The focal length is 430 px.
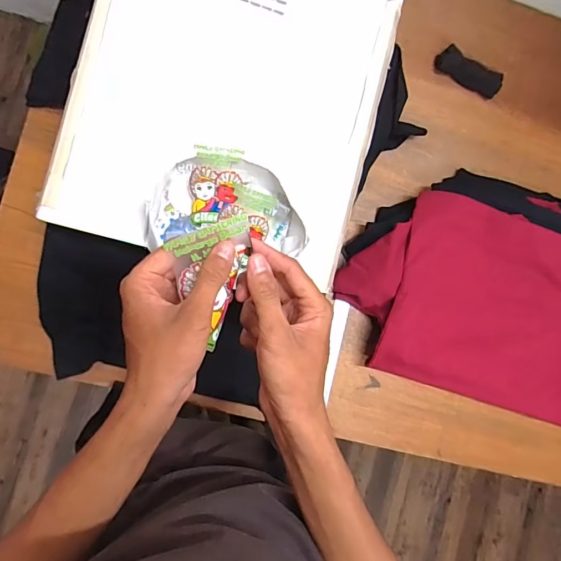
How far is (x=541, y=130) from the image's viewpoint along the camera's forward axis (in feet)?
2.71

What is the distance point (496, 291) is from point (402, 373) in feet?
0.71

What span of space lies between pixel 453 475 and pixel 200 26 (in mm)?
1679

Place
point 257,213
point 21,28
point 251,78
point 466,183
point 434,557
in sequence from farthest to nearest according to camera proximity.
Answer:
point 434,557
point 21,28
point 466,183
point 251,78
point 257,213

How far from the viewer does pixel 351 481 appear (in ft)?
1.10

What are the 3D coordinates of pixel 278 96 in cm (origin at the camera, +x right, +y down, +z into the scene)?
(-0.3, -26.0, 60.2)

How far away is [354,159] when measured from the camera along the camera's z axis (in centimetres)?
60.2

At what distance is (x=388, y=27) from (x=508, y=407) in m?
0.70

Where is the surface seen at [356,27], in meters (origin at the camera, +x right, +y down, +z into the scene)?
(0.108, -0.359, 0.605)

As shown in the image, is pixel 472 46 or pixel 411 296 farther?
pixel 472 46

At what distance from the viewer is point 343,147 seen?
601 mm

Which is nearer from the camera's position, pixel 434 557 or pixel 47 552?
pixel 47 552

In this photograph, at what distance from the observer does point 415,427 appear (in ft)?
2.56

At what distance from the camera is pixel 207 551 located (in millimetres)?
280

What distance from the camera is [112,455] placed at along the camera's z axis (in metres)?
0.29

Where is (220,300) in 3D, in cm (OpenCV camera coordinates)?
(-4.7, 1.6, 33.8)

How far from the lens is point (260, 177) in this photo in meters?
0.56

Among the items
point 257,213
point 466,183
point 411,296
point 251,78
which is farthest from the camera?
point 466,183

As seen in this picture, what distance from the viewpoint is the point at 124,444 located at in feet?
0.97

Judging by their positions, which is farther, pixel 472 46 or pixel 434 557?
pixel 434 557

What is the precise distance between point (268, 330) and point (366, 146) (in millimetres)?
405

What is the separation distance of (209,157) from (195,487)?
1.198 feet

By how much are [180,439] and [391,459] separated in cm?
128.1
